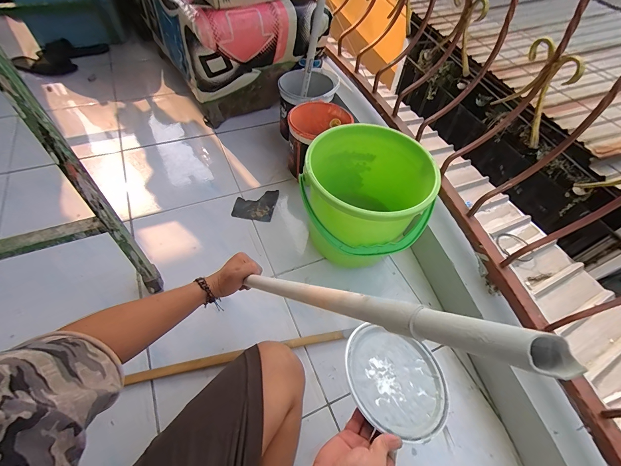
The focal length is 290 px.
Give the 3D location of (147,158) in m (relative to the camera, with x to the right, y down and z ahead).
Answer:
(-0.526, -0.242, 0.942)

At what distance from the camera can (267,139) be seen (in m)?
1.08

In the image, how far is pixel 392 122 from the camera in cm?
89.1

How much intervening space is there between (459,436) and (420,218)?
424 mm

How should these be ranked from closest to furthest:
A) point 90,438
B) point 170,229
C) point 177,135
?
1. point 90,438
2. point 170,229
3. point 177,135

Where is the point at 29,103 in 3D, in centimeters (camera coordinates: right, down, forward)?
(-39.9, -18.3, 41.3)

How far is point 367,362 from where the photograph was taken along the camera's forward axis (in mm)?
458

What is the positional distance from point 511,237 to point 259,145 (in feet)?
7.18

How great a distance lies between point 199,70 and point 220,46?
3.81 inches

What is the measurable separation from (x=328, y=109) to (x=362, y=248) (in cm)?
47.1

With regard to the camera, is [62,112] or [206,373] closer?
[206,373]

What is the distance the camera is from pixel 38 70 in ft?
4.35

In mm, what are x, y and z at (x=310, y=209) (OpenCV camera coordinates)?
(0, -52, 637)

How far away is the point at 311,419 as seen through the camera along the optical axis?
0.56 metres

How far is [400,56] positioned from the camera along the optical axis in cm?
87.9

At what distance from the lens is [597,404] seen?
44.4 centimetres

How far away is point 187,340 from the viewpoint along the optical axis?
2.003ft

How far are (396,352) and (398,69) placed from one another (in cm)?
81.8

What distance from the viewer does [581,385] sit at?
45.7cm

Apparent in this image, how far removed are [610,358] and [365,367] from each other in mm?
2223

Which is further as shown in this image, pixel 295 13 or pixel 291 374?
pixel 295 13

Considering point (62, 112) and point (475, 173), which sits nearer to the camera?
point (62, 112)

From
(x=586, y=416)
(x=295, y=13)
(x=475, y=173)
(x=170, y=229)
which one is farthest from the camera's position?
(x=475, y=173)
